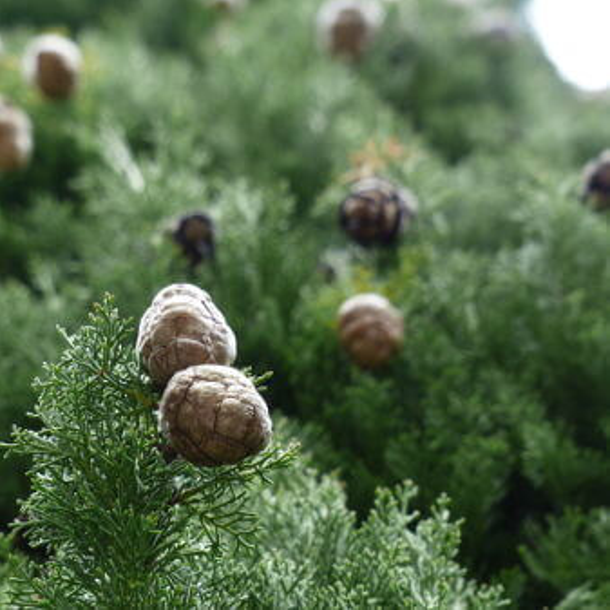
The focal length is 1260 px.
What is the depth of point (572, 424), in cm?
43.2
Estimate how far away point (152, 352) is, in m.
0.336
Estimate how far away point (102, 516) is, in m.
0.326
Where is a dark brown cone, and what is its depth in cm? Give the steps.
Pixel: (375, 212)
Edge pixels: (339, 221), (411, 205)
Size in pixels = sqrt((411 - 339)**2 + (221 - 205)**2) = 74 px
Actual size ~ 2.8 cm
Distance = focal length * actual size / size in pixels = 1260 * 2.8 / 74 = 47.7 cm
